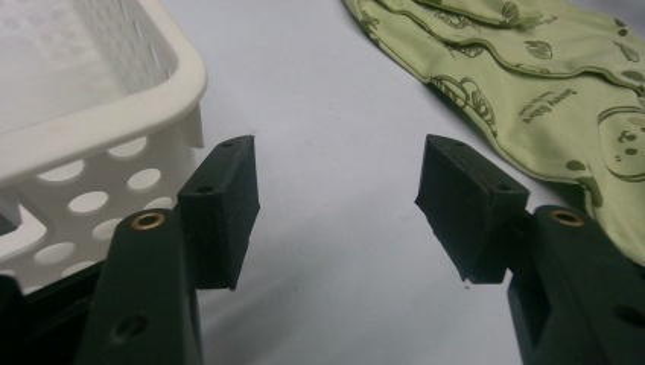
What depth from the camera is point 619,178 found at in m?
0.189

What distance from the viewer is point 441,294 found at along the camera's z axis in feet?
0.445

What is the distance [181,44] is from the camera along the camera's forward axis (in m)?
0.081

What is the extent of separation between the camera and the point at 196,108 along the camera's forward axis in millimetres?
82

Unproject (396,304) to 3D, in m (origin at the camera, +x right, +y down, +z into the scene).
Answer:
(0.029, 0.048, 0.130)

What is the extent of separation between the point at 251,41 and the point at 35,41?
12.0 cm

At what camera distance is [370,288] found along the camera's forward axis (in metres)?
0.132

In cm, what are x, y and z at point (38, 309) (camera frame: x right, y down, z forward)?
(-5.2, 2.3, 6.0)

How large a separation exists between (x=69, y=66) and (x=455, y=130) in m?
0.220

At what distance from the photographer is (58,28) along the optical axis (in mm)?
193

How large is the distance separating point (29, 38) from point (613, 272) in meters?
0.268

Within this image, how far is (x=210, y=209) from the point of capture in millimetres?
73

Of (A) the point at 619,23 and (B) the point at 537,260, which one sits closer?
(B) the point at 537,260

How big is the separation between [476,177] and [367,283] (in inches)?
2.73

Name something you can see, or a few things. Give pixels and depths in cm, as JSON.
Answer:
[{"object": "basket", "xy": [92, 84], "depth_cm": 17.1}]

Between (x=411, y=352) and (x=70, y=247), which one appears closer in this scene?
(x=70, y=247)

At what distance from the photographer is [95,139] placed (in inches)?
2.45

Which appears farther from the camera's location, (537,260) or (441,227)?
(441,227)
